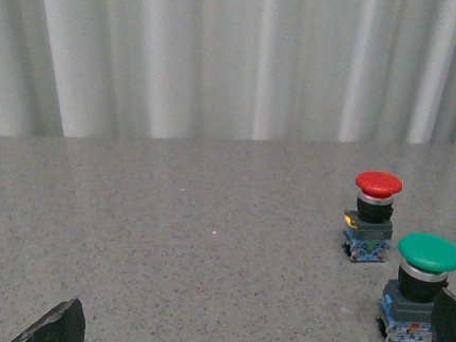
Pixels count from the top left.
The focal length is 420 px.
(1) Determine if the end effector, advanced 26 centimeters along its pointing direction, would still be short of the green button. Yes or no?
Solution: no
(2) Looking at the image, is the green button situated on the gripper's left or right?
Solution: right
